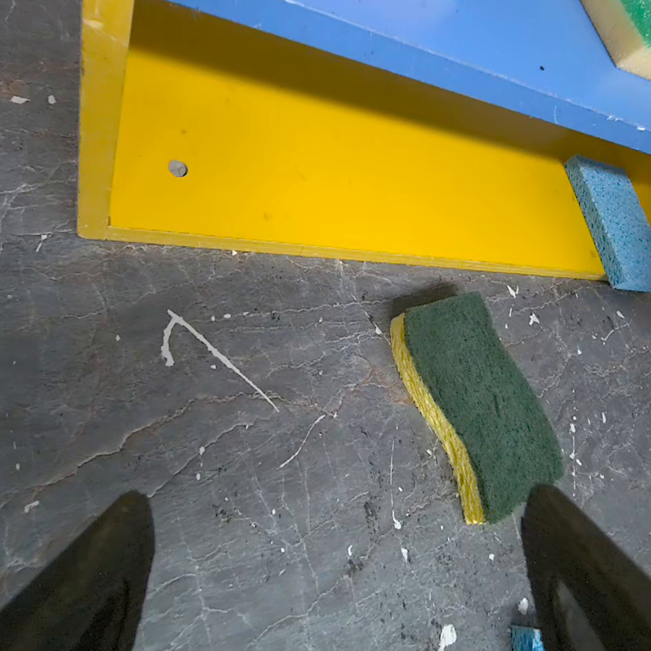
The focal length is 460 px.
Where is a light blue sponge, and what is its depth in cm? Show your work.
Position in the image: (634, 262)
Edge pixels: (589, 159), (646, 291)
Apparent span = sqrt((646 - 589)^2 + (291 - 159)^2) = 144 px
Physical span ≈ 12.2 cm
Distance = focal length * physical span / apparent span = 460 * 12.2 / 144 = 39.0 cm
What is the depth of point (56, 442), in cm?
18.3
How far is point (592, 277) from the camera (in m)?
0.391
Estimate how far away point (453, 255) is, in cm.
31.4
